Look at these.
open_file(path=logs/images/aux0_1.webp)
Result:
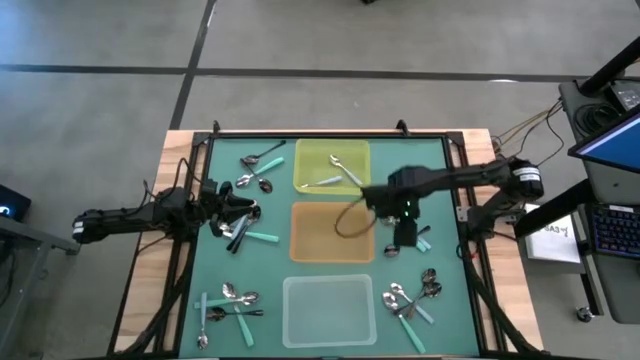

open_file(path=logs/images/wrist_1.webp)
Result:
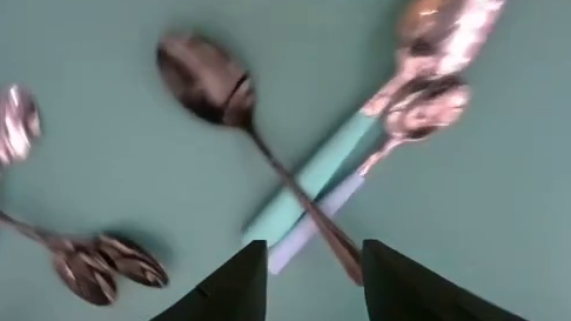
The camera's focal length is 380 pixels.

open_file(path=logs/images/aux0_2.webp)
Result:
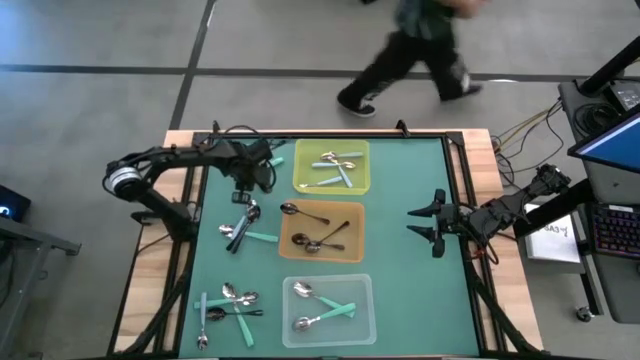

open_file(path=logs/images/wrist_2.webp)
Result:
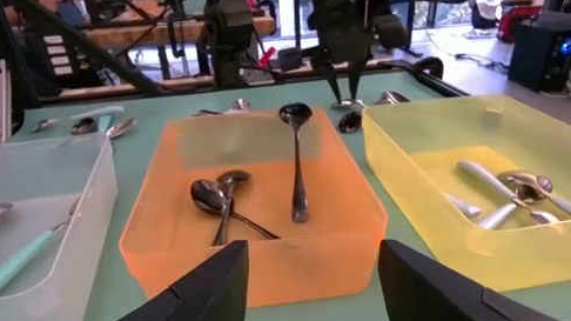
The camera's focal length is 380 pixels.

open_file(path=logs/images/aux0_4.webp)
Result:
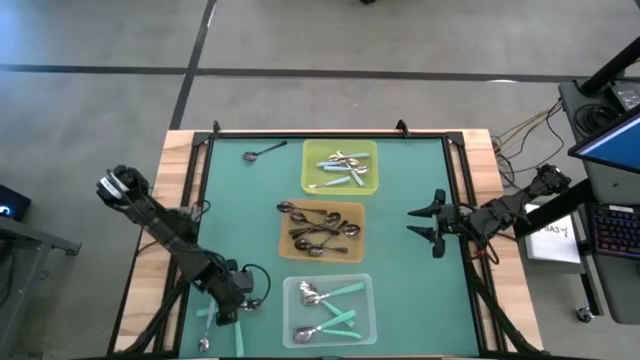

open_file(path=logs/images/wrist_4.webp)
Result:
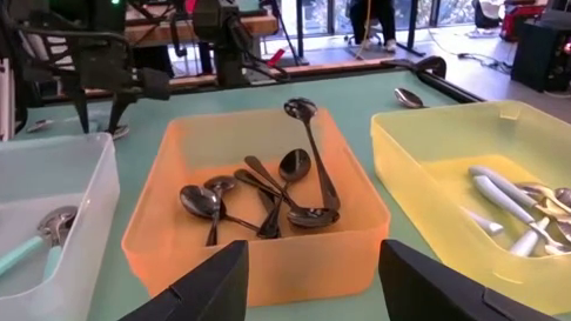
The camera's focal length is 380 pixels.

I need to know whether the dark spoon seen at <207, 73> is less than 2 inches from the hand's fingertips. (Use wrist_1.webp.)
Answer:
No
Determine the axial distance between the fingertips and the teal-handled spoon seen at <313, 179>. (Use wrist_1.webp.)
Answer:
The teal-handled spoon seen at <313, 179>: 5.2 inches.
